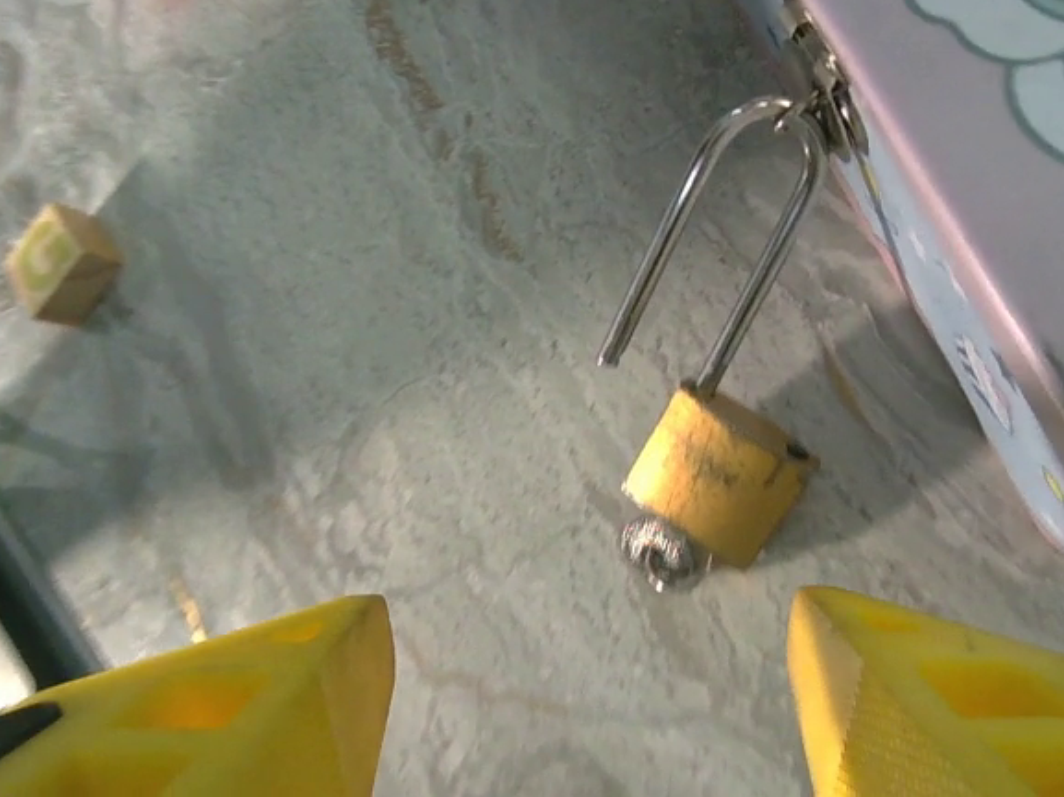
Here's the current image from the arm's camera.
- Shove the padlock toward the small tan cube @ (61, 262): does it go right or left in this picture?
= left
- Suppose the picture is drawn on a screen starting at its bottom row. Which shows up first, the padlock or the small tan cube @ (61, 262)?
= the padlock
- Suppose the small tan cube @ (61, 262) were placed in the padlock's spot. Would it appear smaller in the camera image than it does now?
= no
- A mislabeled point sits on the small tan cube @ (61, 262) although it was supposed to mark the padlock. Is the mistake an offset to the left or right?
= left
